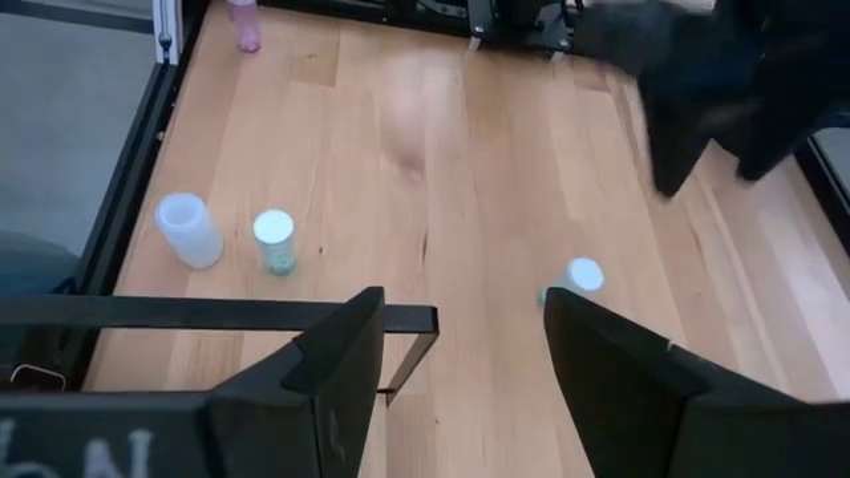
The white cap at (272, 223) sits 30 centimeters from the camera.
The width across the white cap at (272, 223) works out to 3 centimeters.
